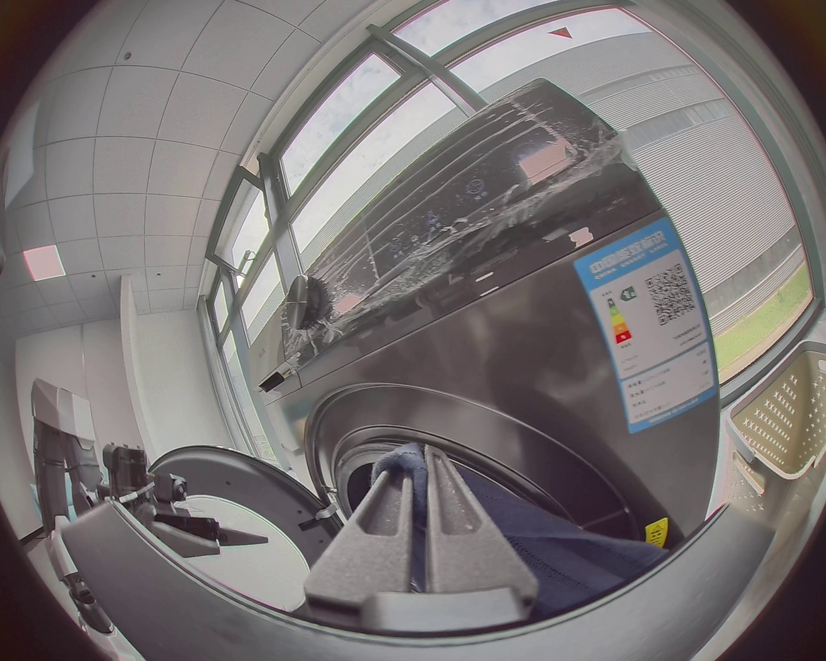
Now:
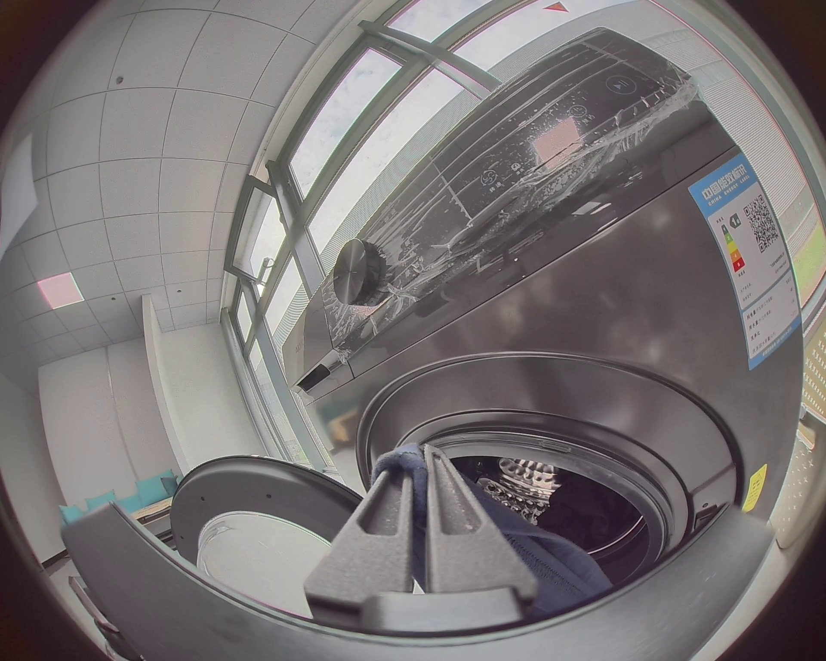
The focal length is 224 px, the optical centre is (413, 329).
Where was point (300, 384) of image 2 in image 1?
[261, 385]
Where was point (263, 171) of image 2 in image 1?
[254, 162]
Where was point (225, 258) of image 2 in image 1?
[207, 245]
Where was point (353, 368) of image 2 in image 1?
[301, 378]
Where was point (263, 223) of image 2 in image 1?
[249, 214]
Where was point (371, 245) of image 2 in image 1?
[316, 281]
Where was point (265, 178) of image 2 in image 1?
[255, 170]
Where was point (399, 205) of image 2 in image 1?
[338, 251]
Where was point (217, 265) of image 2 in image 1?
[199, 252]
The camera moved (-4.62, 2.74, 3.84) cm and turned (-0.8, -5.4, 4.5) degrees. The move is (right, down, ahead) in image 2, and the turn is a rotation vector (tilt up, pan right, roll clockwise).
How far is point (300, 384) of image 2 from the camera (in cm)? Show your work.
Match in image 1: (261, 385)
Lens distortion: too large to triangulate
Estimated depth ≈ 33.7 cm
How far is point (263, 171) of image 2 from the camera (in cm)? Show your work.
Match in image 1: (254, 162)
Lens distortion: too large to triangulate
Estimated depth ≈ 160.5 cm
